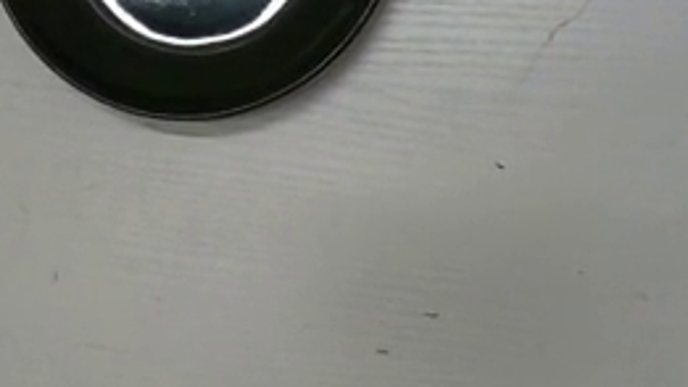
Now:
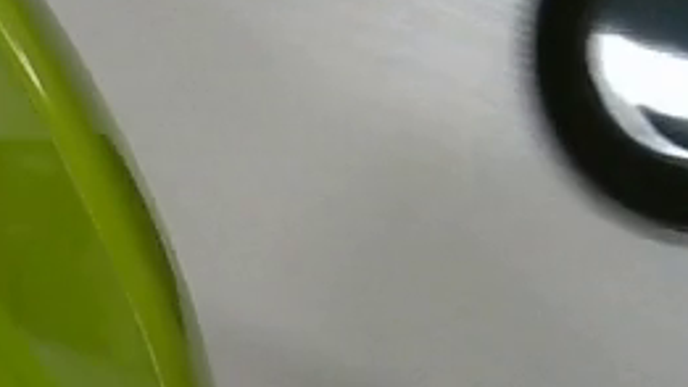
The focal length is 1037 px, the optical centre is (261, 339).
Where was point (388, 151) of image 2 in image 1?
out of view
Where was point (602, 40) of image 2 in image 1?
out of view
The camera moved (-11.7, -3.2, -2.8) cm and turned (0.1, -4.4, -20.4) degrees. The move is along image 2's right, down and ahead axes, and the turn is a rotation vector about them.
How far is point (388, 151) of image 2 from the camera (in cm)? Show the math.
Match in image 1: out of view, so can't triangulate
Depth ≈ 43.3 cm
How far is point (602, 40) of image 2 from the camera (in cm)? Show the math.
Match in image 1: out of view, so can't triangulate
Depth ≈ 40.0 cm
